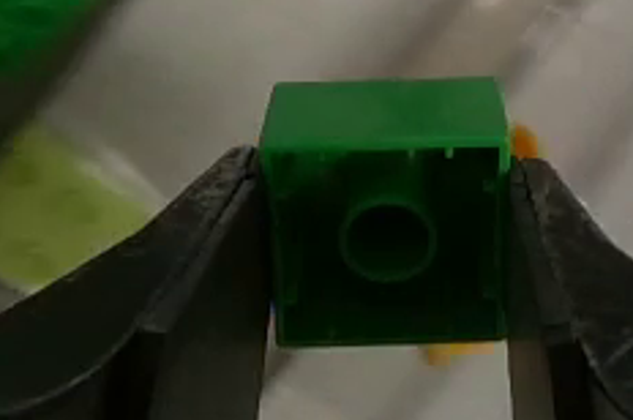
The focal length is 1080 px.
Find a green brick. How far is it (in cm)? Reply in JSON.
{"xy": [380, 170], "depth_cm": 13.5}
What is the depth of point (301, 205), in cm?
13.6
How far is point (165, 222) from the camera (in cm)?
11.3
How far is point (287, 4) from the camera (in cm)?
28.7
